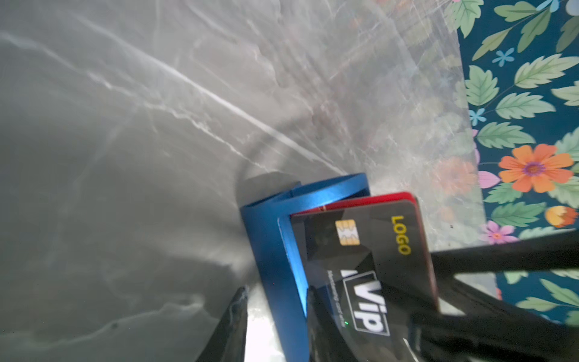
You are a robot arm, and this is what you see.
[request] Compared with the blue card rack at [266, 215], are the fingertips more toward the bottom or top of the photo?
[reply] bottom
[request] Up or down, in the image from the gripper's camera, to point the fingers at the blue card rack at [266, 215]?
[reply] up
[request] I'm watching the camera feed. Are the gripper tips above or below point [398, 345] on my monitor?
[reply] above
